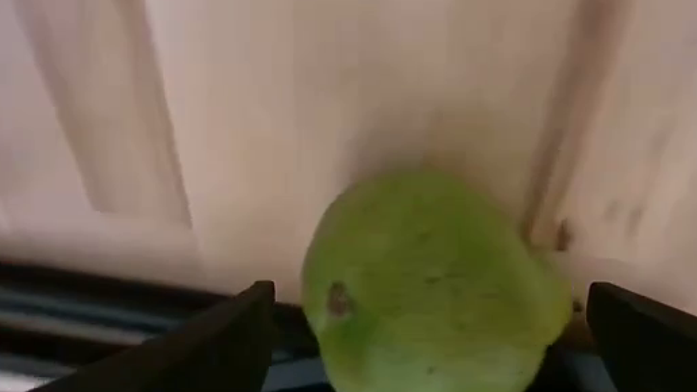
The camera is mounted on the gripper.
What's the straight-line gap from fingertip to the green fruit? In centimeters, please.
From the end effector fingertips to the green fruit it is 0.4 cm.
